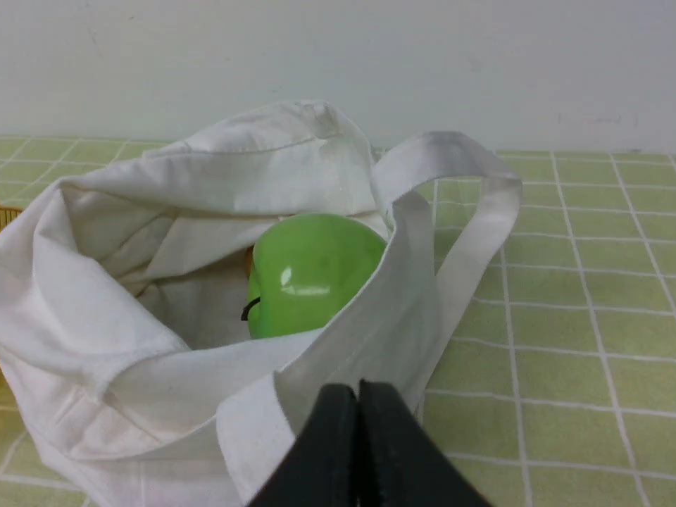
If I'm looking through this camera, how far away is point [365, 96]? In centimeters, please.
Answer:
55.3
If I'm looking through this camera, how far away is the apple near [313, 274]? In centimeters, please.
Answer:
30.1
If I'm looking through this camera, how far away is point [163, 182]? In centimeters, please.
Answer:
35.7
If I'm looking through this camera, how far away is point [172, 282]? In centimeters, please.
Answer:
39.2
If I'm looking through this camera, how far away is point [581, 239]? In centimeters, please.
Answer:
45.8
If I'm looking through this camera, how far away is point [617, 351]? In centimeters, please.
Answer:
36.7
